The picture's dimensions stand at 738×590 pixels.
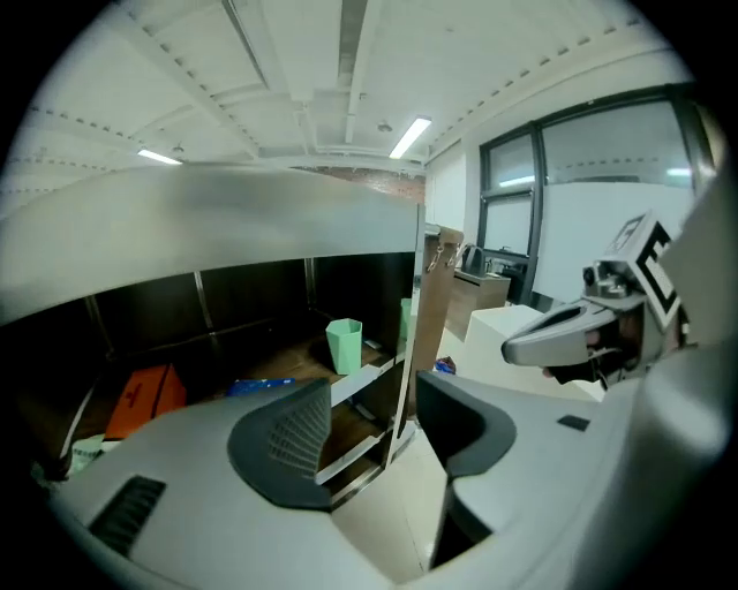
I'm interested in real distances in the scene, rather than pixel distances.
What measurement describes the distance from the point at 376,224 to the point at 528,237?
2508 mm

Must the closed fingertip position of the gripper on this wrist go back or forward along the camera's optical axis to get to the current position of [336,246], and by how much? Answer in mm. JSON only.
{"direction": "forward", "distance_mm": 55}

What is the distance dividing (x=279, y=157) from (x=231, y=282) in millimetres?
3688

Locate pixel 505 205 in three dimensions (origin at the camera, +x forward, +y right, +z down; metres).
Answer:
(1.936, 1.888, -1.240)

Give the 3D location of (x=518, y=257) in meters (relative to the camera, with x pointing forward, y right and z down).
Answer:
(1.775, 1.837, -0.453)

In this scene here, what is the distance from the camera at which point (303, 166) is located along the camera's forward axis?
281.3cm

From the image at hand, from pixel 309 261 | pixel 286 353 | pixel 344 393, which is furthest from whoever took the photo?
pixel 309 261

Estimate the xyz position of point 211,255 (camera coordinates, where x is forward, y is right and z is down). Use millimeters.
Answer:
(93, -109, -26)

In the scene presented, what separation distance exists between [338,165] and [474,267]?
3097mm

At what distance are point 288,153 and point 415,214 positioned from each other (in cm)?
387.3

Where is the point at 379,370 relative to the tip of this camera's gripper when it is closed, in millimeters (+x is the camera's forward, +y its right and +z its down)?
(230, 10, 105)

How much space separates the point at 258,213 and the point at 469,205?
3082mm

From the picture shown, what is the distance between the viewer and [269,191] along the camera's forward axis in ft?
0.360

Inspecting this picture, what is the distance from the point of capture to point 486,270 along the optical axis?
1.881m

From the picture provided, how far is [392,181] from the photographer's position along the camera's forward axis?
329.6cm

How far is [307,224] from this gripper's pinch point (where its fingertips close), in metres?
0.133

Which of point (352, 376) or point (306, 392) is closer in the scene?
point (306, 392)

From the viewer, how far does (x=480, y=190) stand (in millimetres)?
2284

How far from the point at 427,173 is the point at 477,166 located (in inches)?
53.29

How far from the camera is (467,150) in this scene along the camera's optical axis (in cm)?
209.1

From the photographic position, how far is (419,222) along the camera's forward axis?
0.868 ft

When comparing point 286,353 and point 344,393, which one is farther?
point 286,353

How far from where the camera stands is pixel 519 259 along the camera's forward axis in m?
1.763

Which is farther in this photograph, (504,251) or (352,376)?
(504,251)

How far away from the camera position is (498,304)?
168.3cm

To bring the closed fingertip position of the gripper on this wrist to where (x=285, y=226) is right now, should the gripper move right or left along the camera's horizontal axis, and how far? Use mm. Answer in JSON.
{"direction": "left", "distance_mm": 77}

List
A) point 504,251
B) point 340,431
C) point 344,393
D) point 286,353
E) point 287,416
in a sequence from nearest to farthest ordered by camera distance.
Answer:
point 287,416, point 344,393, point 286,353, point 340,431, point 504,251
